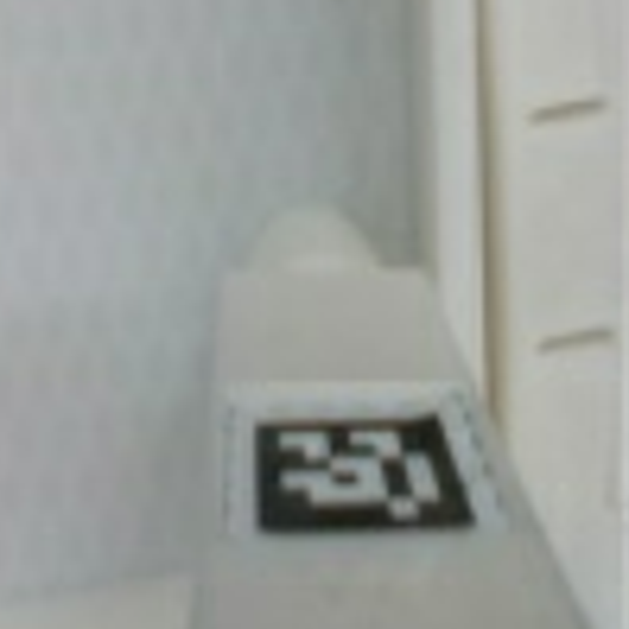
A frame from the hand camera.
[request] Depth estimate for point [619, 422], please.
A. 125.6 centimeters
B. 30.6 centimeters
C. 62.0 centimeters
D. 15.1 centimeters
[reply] D
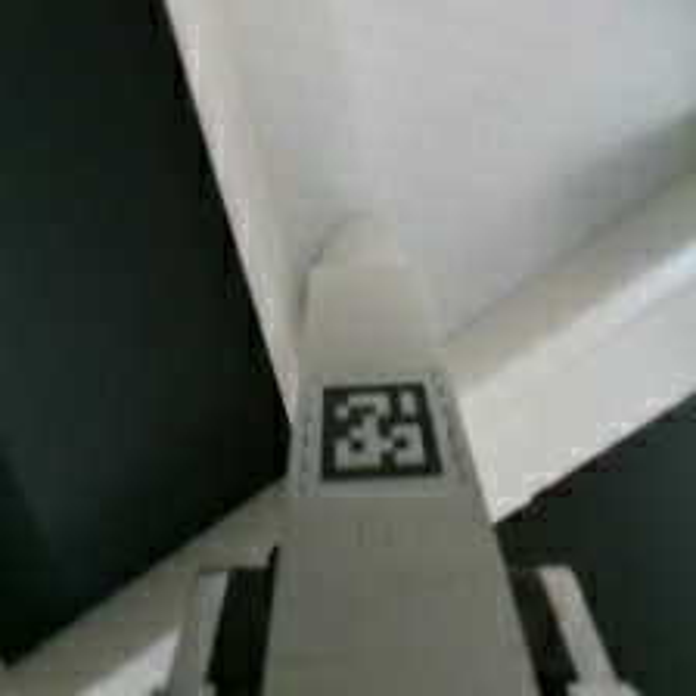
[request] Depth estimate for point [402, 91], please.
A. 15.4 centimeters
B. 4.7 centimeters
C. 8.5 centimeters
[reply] A
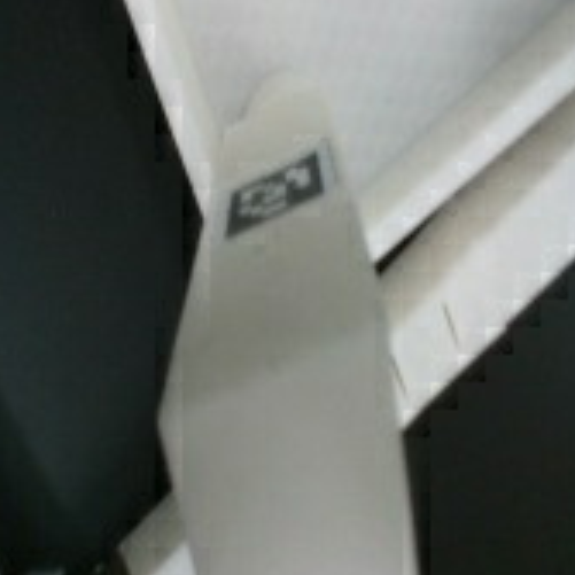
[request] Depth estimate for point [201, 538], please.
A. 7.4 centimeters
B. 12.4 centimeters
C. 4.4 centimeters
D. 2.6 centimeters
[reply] A
